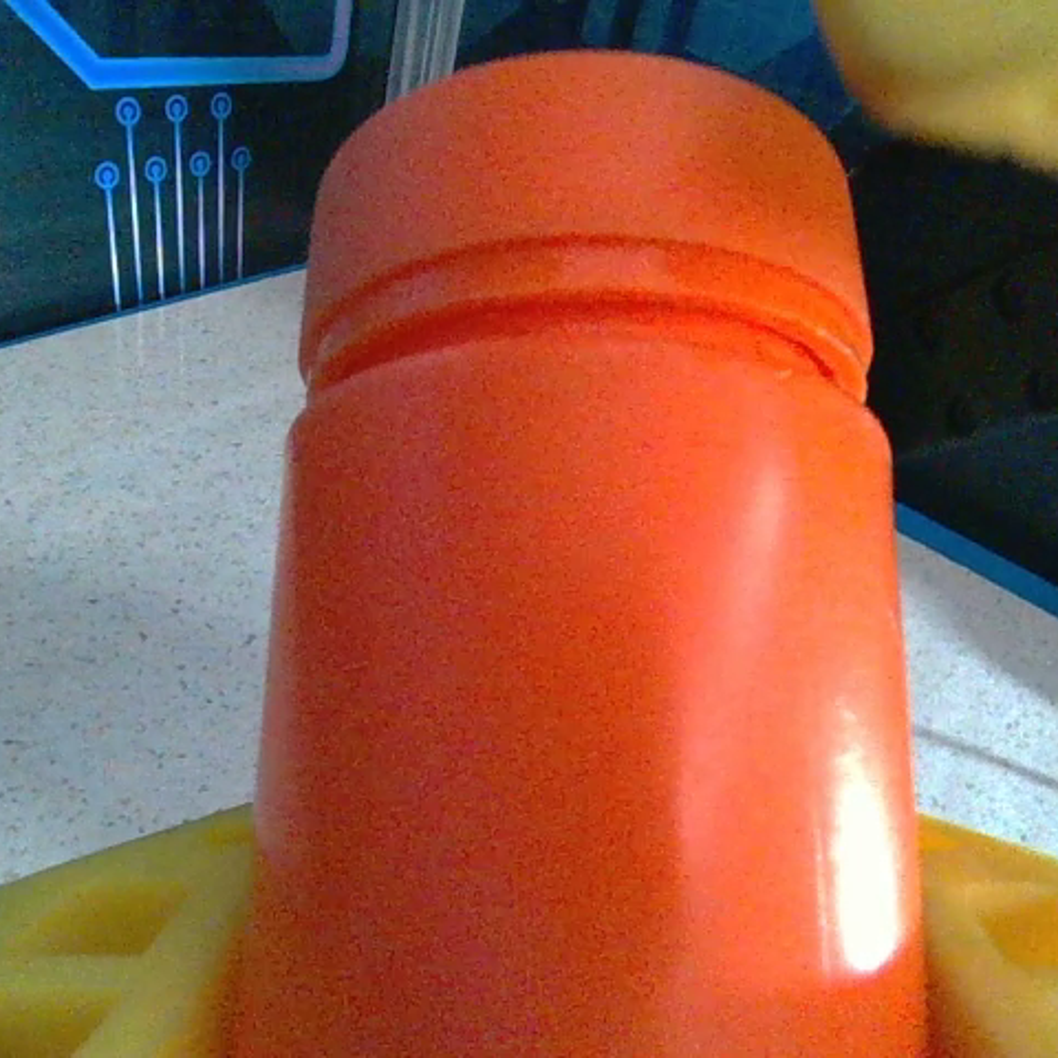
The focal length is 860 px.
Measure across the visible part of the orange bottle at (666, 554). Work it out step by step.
Physical span ≈ 4.5 cm
Opposite edges: (281, 554), (895, 554)
Apparent span = 895 - 281 = 614 px
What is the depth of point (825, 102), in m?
0.588
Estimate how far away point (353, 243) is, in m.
0.062
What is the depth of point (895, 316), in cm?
14.8
